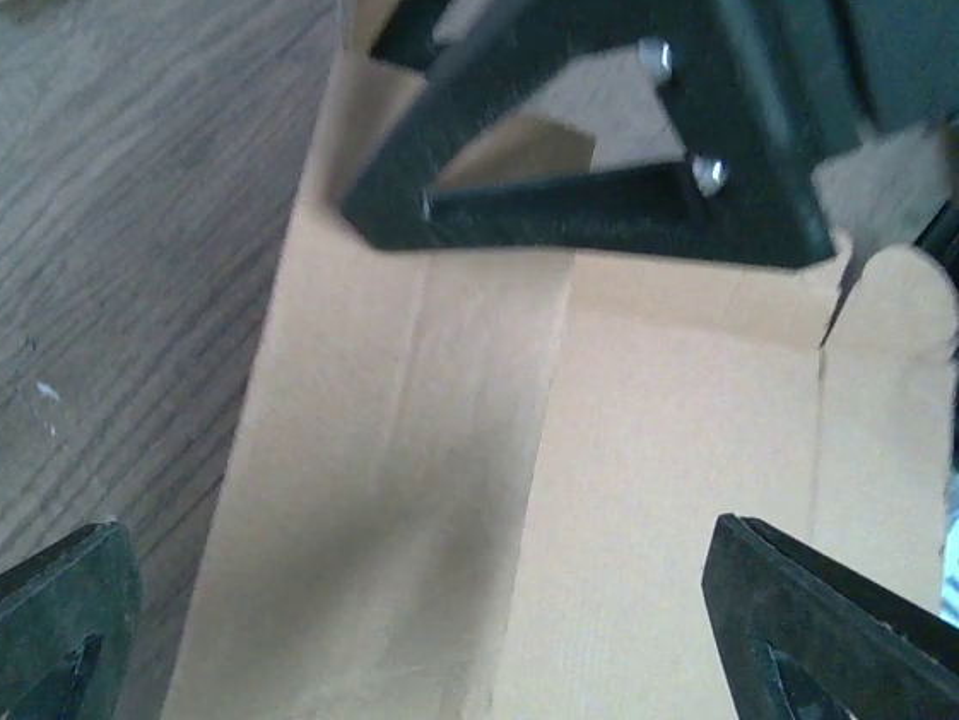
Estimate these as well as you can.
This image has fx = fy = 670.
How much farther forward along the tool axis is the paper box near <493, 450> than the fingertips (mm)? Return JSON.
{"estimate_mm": 38}
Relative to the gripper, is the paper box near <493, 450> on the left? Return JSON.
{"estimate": false}
